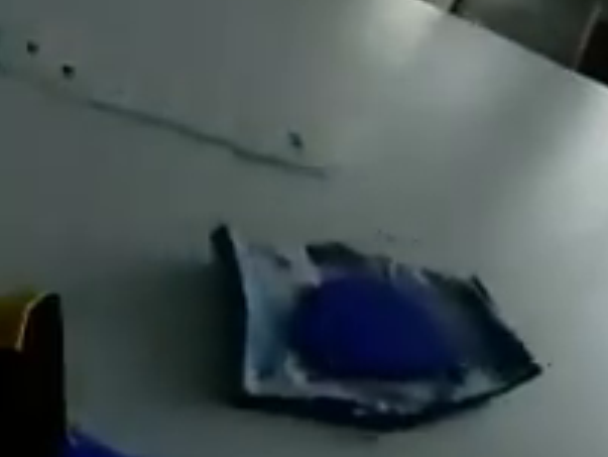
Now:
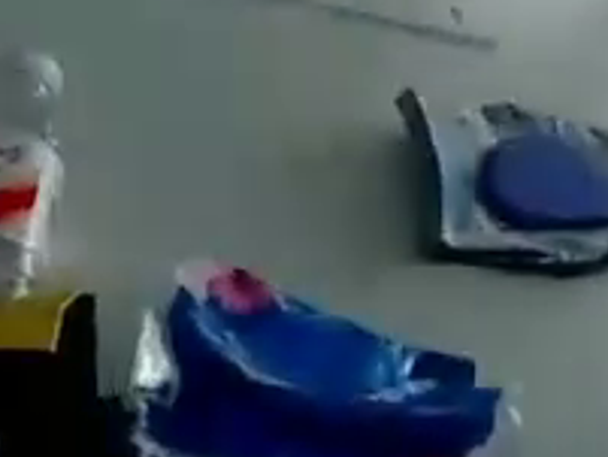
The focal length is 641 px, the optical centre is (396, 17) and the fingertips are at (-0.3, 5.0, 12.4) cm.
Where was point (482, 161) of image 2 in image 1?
[300, 303]
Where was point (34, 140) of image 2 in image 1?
out of view
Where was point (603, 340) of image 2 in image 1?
out of view
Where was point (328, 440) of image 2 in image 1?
out of view
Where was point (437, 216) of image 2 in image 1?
[239, 361]
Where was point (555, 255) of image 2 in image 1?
[370, 406]
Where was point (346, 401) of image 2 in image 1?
out of view
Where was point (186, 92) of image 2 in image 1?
out of view
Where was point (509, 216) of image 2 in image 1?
[322, 363]
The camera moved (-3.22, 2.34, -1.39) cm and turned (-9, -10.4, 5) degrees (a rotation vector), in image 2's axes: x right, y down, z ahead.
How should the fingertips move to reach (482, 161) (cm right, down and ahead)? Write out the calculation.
Same point in image 1: (300, 303)
Lens distortion: too large to triangulate
Depth ≈ 38.2 cm
Right of the camera ≈ 5.3 cm
Down from the camera ≈ 8.8 cm
Offset = (right, down, depth) - fingertips = (5.3, 8.8, 38.2) - (-0.3, 5.0, 12.4) = (5.6, 3.8, 25.8) cm
Is that point where the fingertips would close? no
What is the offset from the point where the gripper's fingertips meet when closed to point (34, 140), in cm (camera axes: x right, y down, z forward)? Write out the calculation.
Same point in image 1: out of view, so can't triangulate
Depth ≈ 21.0 cm
Right of the camera ≈ -13.6 cm
Down from the camera ≈ 4.6 cm
Offset = (right, down, depth) - fingertips = (-13.6, 4.6, 21.0) - (-0.3, 5.0, 12.4) = (-13.3, -0.4, 8.6) cm
Is that point where the fingertips would close? no
